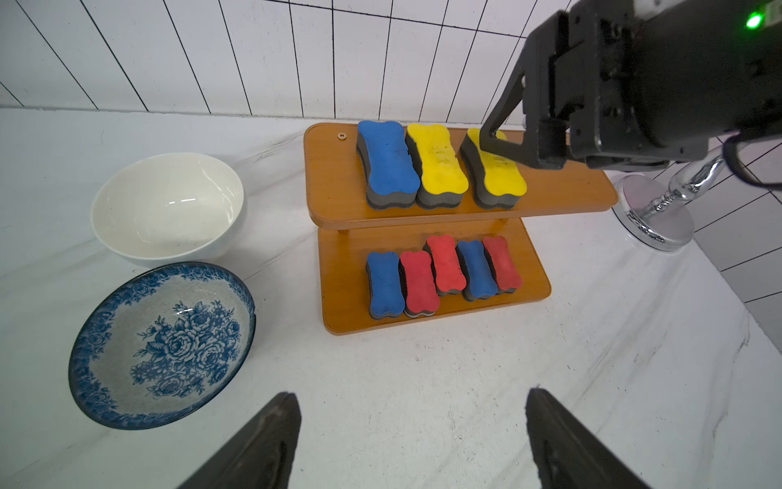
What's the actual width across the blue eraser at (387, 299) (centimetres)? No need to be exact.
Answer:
Close to 3 cm.
